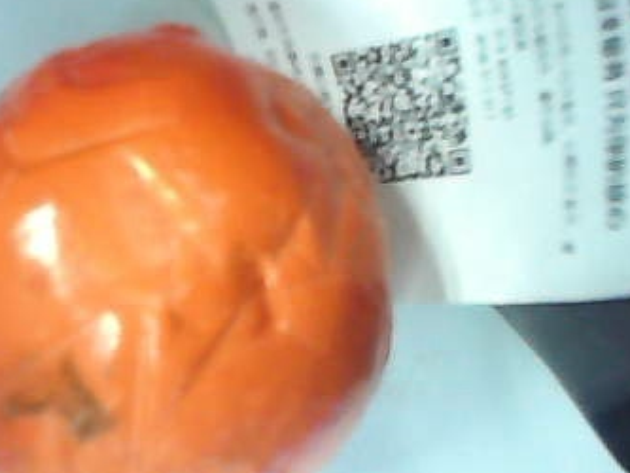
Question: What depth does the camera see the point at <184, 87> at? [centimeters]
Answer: That's 11 cm.

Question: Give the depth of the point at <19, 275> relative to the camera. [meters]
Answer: About 0.11 m from the camera.

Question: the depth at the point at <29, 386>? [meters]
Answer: Estimated at 0.11 m.

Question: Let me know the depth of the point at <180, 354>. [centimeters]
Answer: Somewhere near 11 cm.

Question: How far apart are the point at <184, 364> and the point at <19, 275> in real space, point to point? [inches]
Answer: Around 1 in, point to point.

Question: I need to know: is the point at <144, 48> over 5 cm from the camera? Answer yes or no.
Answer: yes

